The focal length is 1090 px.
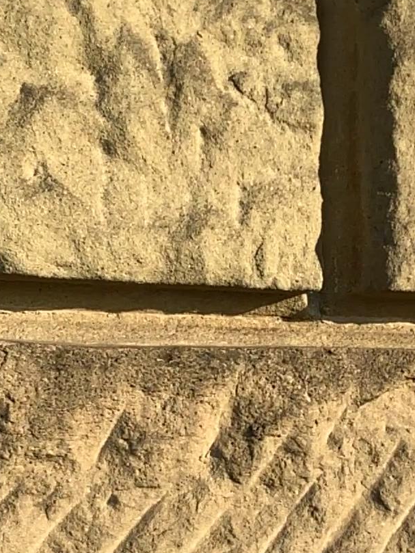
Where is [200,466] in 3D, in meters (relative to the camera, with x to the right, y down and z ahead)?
(-0.01, 0.19, 1.10)

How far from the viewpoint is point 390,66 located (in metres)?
1.25

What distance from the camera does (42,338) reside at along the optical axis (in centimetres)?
103

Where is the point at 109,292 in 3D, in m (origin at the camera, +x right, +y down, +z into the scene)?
(-0.11, 0.02, 1.19)

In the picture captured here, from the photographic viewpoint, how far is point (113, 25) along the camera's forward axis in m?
1.13

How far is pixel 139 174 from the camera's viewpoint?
1124 millimetres

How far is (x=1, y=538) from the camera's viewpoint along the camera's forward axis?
102 cm

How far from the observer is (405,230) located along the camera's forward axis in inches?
48.7

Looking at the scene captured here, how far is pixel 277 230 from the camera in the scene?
1182 mm

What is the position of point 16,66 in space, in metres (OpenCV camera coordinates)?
(-0.18, -0.20, 1.08)

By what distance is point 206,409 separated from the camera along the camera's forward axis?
3.61 feet

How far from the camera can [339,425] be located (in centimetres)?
117
